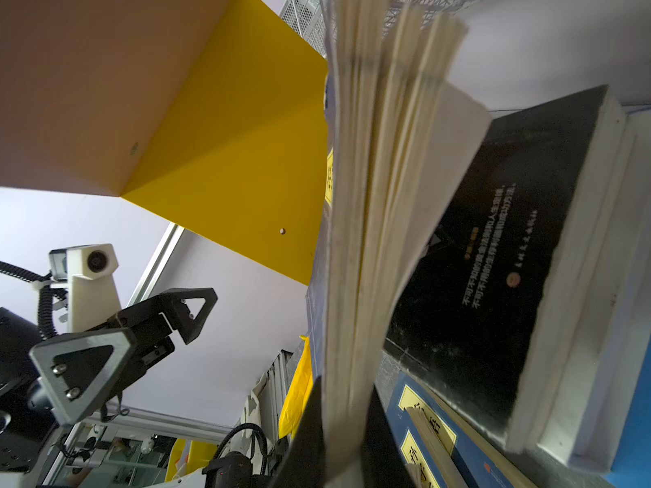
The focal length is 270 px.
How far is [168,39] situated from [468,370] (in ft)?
0.76

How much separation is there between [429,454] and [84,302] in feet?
1.28

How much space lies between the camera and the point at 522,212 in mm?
126

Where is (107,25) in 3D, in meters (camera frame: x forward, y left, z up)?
(0.107, 0.083, 0.078)

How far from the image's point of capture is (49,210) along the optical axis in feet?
1.85

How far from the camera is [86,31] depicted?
0.322 feet

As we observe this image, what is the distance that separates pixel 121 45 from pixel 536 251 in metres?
0.20

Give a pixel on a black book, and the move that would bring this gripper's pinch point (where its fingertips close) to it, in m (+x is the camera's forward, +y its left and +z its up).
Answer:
(495, 253), offset (0.035, -0.080, 0.043)

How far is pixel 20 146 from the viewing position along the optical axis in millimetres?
101

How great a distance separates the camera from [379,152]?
0.207 ft

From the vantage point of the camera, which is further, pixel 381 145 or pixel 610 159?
pixel 610 159

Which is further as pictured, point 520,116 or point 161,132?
point 161,132

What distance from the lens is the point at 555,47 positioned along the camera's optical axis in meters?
0.32

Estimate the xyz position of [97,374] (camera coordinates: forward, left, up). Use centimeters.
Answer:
(24.8, 19.4, -10.4)

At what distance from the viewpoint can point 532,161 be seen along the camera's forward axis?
0.13m

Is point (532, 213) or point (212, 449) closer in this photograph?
point (532, 213)

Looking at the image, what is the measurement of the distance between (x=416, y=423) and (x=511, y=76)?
48.8cm

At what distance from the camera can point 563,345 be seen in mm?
114
